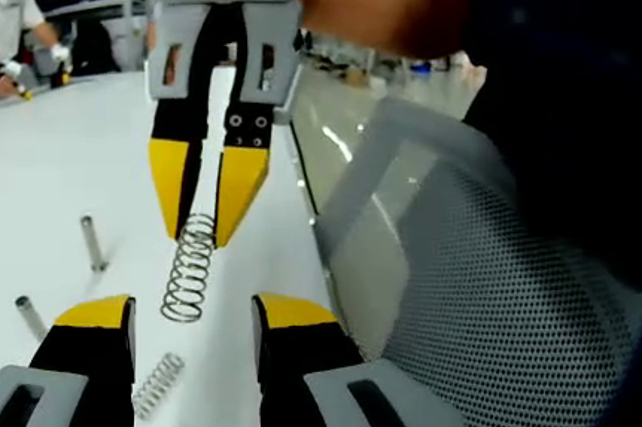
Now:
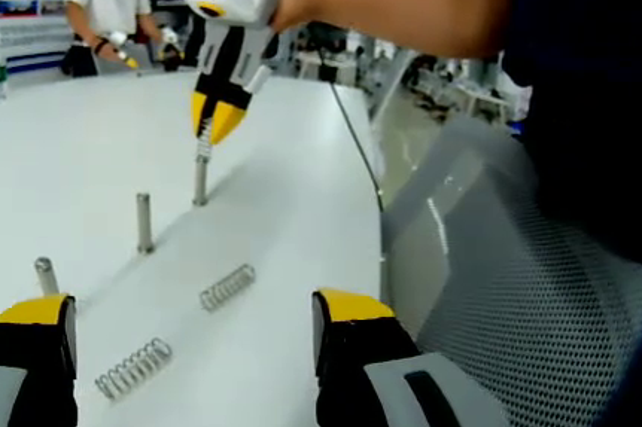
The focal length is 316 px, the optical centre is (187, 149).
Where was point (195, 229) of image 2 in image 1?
hidden
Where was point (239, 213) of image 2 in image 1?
[147, 269]
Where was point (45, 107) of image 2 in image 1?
out of view
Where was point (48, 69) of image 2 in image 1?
out of view
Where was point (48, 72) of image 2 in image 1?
out of view
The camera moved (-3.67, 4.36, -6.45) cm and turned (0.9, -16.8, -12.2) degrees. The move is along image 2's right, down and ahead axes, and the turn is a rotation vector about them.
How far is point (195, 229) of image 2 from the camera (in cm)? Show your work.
Same point in image 1: hidden, so can't triangulate
Estimated depth ~ 31.5 cm
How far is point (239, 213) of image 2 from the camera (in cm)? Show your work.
Same point in image 1: (147, 269)
Lens distortion: too large to triangulate
Estimated depth ~ 34.6 cm
